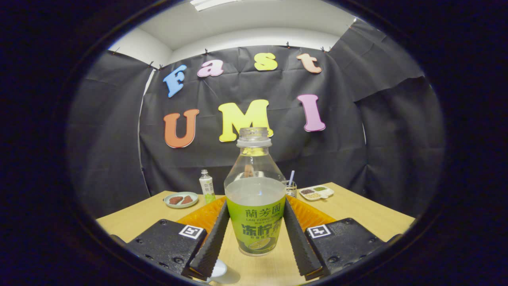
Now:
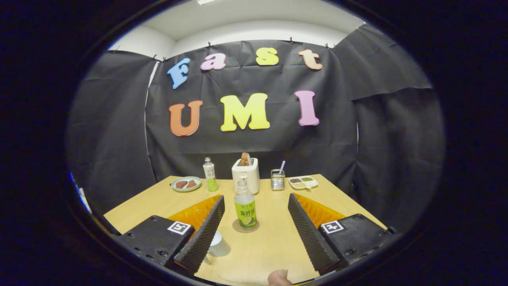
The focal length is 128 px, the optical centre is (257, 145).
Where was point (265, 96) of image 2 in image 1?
[266, 102]
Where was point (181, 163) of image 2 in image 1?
[176, 177]
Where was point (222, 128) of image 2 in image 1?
[221, 138]
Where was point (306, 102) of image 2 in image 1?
[309, 106]
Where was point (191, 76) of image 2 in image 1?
[187, 84]
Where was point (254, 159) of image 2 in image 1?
[259, 172]
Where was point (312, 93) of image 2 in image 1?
[315, 97]
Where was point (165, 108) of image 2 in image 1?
[160, 118]
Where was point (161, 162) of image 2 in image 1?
[155, 175]
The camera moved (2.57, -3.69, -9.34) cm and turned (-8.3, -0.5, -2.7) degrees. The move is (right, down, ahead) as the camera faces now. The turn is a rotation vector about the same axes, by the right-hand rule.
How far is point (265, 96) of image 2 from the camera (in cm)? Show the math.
In image 1: (266, 102)
Lens distortion: too large to triangulate
Depth ≈ 80.5 cm
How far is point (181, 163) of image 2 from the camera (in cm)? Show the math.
In image 1: (176, 177)
Lens distortion: too large to triangulate
Depth ≈ 84.1 cm
